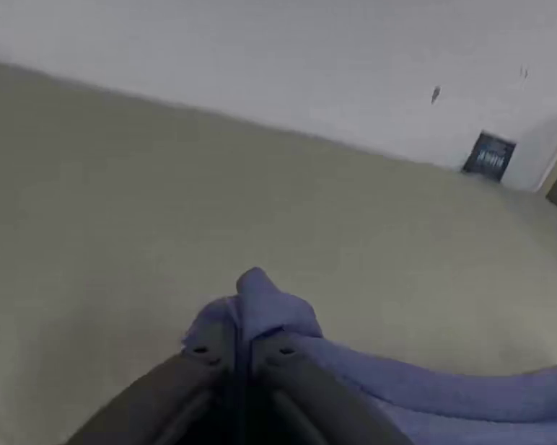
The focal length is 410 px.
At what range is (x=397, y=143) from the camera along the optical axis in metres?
1.10

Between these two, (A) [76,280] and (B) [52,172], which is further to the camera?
(B) [52,172]

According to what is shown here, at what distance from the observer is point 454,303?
2.099 ft

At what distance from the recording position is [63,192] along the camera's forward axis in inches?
21.05

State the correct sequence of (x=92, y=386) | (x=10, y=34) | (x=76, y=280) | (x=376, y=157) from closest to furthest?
(x=92, y=386)
(x=76, y=280)
(x=10, y=34)
(x=376, y=157)

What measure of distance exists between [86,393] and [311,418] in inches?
13.85

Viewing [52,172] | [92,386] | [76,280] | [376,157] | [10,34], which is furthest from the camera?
[376,157]

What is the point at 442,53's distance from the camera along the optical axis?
0.94m

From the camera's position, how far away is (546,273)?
813 mm

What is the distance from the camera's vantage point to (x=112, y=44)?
807mm

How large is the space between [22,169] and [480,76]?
1109mm

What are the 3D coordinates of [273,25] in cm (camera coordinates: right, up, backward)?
(-0.6, 43.8, -84.1)

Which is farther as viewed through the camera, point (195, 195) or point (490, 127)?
point (490, 127)

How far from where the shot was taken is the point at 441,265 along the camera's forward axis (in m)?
0.72

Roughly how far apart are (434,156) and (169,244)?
894 mm

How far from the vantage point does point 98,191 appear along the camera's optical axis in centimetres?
56.7

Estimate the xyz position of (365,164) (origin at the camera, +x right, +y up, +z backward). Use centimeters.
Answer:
(20.8, 13.5, -95.7)

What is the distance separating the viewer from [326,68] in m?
0.93

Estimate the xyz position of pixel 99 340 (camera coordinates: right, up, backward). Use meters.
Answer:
(-0.184, -0.130, -0.395)

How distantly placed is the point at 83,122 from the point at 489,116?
1.08 meters

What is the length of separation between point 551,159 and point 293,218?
108.5 cm

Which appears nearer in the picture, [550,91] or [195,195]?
[195,195]

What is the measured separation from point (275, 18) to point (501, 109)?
0.73 metres
